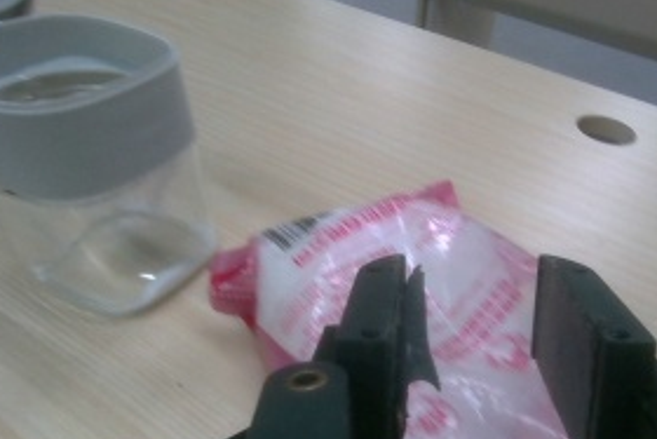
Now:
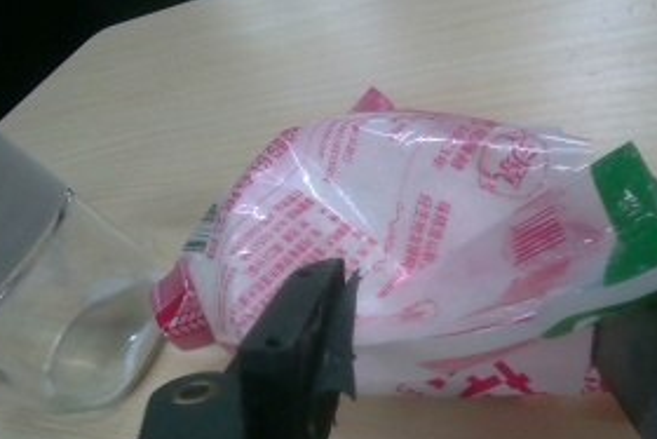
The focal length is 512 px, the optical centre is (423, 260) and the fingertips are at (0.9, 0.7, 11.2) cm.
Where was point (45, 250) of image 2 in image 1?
[156, 172]
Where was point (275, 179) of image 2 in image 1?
[378, 232]
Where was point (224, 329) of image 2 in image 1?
[286, 329]
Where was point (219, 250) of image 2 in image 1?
[311, 264]
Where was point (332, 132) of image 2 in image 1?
[437, 216]
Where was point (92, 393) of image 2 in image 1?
[95, 295]
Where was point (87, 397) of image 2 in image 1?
[87, 297]
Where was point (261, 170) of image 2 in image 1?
[369, 221]
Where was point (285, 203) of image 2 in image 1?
[378, 252]
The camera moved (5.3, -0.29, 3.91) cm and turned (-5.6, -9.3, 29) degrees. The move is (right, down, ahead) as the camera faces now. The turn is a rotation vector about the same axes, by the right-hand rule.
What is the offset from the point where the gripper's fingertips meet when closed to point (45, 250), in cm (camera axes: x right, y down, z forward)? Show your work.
Match in image 1: (156, 172)
Lens distortion: small
With the camera's turn undone = (156, 172) rotated by (5.6, 9.3, -29) degrees = (229, 243)
Shift in x = 229 - 45 = 184 px
Pixels from centre = 229 - 423 = -194 px
Depth = (focal length * move right - pixels from centre * move ahead) / shift = (512 * 5.3 - (-194) * 3.91) / 184 = (2713.6 - (-758.54)) / 184 = 3472.14 / 184 = 18.9 cm
Right of the camera = (x - centre x) * depth / focal length = (45 - 423) * 18.9 / 512 = -14.0 cm
Down from the camera = (y - centre y) * depth / focal length = (250 - 260) * 18.9 / 512 = -0.4 cm
Offset = (right, down, depth) - fingertips = (-14.0, -0.4, 18.9) - (0.9, 0.7, 11.2) = (-14.9, -1.1, 7.7) cm
Would closing now pinch that exact spot? no
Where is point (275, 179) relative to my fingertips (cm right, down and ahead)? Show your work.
Match in image 1: (378, 232)
Lens distortion: small
With the camera's turn undone = (378, 232) rotated by (5.6, 9.3, -29) degrees = (437, 188)
Shift in x = 437 - 275 = 162 px
Pixels from centre = 437 - 423 = 14 px
Depth = (focal length * move right - pixels from centre * move ahead) / shift = (512 * 5.3 - 14 * 3.91) / 162 = (2713.6 - 54.74) / 162 = 2658.86 / 162 = 16.4 cm
Right of the camera = (x - centre x) * depth / focal length = (275 - 423) * 16.4 / 512 = -4.7 cm
Down from the camera = (y - centre y) * depth / focal length = (179 - 260) * 16.4 / 512 = -2.6 cm
Offset = (right, down, depth) - fingertips = (-4.7, -2.6, 16.4) - (0.9, 0.7, 11.2) = (-5.6, -3.3, 5.2) cm
Would closing now pinch that exact spot? no
